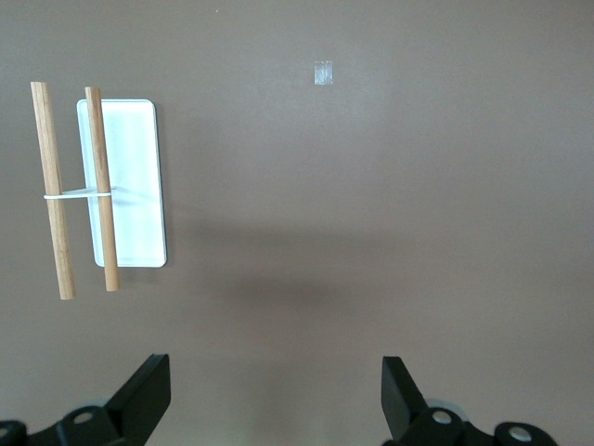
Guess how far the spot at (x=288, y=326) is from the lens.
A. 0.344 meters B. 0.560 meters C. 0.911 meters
B
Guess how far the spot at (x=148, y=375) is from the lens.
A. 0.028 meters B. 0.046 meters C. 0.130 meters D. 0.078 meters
C
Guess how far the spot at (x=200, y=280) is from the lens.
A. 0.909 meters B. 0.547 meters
B
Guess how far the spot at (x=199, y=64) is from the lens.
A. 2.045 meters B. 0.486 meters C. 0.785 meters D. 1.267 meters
B
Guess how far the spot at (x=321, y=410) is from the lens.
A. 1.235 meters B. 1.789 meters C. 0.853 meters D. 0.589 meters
D
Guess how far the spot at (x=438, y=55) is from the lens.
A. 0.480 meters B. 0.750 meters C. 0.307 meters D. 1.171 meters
A
